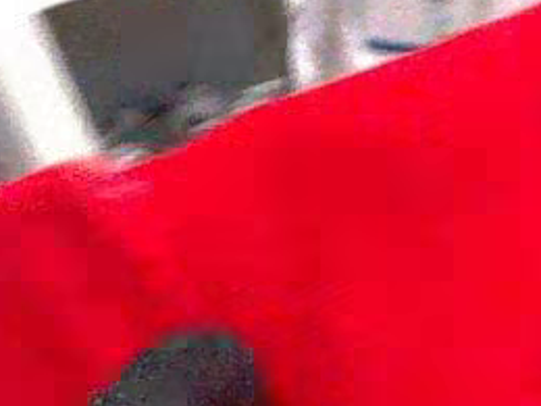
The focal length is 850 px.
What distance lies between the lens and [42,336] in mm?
119

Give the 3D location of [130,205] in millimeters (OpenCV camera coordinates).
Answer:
(-17, 1, 110)

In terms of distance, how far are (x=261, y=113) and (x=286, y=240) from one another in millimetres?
15

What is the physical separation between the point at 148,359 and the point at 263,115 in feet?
0.103

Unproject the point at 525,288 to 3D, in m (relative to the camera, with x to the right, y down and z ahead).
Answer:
(0.030, 0.010, 0.098)

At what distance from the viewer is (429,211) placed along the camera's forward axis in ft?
0.320

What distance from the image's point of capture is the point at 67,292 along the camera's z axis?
0.382ft

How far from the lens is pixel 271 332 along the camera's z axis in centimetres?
10.3

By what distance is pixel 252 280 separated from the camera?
104 mm

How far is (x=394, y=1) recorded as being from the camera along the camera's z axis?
1.747ft

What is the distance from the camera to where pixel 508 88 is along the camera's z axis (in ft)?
0.307

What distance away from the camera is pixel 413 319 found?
10.0 cm

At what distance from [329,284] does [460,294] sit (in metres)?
0.016

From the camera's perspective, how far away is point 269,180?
0.103 meters

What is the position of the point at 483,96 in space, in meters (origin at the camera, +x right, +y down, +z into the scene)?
(0.024, -0.012, 0.094)
